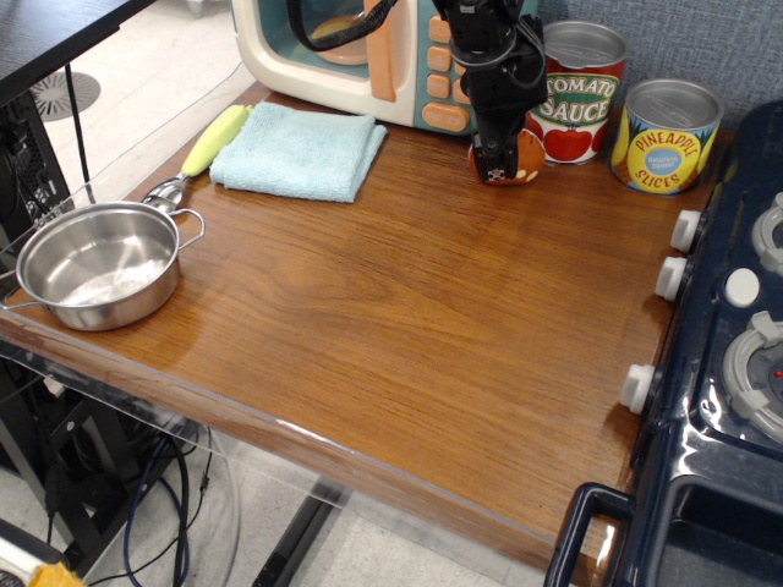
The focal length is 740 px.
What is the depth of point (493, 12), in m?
0.408
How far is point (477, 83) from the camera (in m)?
0.460
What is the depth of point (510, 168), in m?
0.517
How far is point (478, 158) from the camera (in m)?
0.492
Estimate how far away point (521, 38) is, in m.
0.440
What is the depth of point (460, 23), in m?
0.422
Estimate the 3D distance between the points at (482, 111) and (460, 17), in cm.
7.4
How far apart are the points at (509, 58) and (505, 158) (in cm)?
7.3
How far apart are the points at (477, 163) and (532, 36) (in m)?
0.091
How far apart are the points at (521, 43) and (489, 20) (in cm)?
3.6
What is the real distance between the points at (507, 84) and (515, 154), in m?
0.048
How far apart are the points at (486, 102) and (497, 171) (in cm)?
4.5
